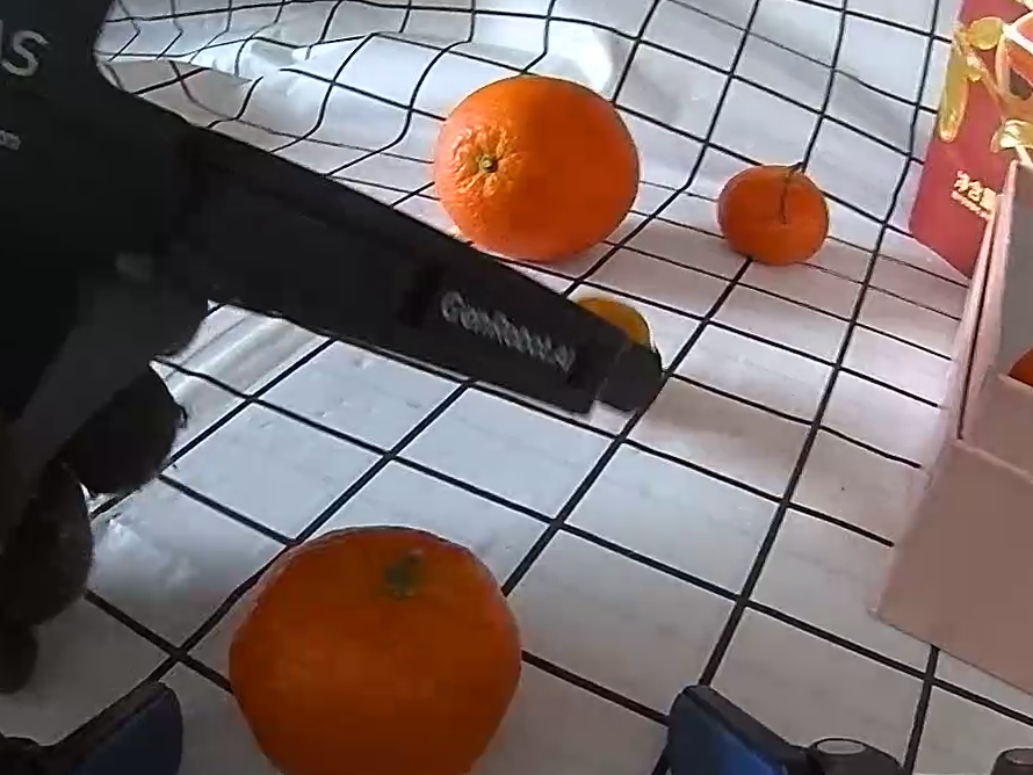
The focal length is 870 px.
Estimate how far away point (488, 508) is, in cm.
21.1
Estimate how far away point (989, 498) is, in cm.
14.7
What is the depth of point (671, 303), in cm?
29.2
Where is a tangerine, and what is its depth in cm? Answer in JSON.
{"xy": [374, 666], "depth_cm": 12.9}
